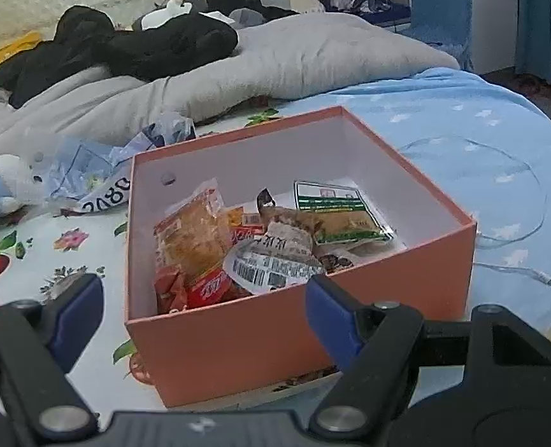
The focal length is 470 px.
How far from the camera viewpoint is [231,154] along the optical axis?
0.658 metres

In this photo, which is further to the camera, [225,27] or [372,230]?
[225,27]

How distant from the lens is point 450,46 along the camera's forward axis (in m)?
1.710

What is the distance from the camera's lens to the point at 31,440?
5.5 cm

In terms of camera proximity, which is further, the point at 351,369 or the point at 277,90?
the point at 277,90

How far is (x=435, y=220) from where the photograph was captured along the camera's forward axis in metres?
0.464

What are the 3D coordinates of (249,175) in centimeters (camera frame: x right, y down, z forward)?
(-3.7, -6.9, 68.1)

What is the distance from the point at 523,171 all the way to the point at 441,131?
186mm

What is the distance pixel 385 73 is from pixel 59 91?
74.8 cm

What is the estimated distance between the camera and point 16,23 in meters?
1.761

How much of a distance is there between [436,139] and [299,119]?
0.880ft

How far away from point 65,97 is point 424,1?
1.550 meters

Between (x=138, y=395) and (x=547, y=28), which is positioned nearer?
(x=138, y=395)

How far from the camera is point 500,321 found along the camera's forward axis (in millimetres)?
87

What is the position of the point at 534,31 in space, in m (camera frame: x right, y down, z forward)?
(1.408, -0.947, 2.078)

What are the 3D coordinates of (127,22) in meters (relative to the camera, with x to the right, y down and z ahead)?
(-0.650, -0.903, 1.913)

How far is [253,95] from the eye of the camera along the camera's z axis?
0.961 metres

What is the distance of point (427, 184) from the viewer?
1.502 ft

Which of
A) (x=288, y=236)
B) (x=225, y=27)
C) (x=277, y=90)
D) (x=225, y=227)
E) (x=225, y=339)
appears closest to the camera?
(x=225, y=339)

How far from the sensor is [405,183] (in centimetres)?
51.7

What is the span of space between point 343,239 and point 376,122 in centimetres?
38.5

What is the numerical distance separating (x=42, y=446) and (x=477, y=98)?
3.285ft

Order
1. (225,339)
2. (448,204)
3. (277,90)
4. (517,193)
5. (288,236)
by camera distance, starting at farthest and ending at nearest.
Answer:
1. (277,90)
2. (517,193)
3. (288,236)
4. (448,204)
5. (225,339)
